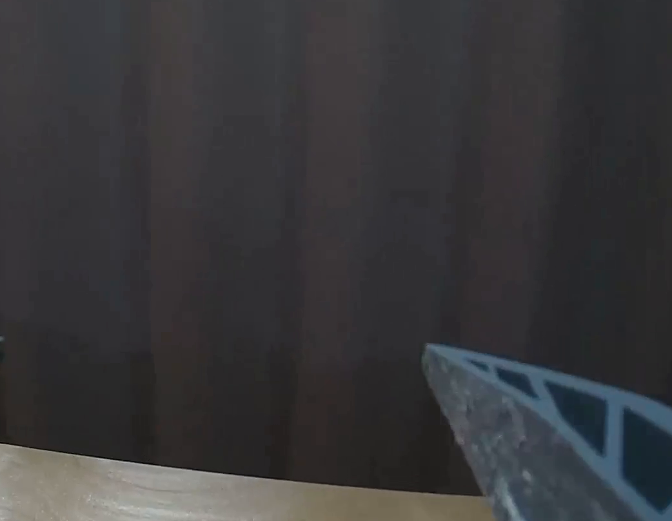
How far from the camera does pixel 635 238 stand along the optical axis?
33.58 inches

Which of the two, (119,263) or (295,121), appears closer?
(295,121)

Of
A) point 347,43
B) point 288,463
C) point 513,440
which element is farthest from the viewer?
point 288,463

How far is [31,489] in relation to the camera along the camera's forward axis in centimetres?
32.5

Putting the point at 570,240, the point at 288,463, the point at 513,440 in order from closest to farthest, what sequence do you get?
the point at 513,440 → the point at 570,240 → the point at 288,463

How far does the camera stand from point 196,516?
1.072 ft

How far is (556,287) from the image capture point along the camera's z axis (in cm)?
87.5

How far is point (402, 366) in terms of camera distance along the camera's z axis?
925mm

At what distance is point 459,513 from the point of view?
35.0 centimetres

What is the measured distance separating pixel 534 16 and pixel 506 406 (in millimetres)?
773

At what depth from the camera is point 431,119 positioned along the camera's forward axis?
809 mm

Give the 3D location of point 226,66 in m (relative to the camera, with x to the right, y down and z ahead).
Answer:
(-0.136, -0.251, 0.791)

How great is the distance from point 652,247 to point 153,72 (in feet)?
2.290

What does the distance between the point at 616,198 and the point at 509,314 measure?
204 millimetres

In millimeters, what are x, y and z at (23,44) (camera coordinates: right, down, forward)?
(-428, -296, 784)

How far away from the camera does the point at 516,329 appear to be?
895 mm

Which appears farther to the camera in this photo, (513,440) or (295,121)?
(295,121)

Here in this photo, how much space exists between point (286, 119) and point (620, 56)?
1.384 feet

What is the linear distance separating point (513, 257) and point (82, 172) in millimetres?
601

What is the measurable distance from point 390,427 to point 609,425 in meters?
0.900

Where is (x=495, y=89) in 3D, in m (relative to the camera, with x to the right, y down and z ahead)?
(0.204, -0.209, 0.795)

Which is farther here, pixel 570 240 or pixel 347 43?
pixel 570 240

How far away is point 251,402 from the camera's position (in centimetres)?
95.7
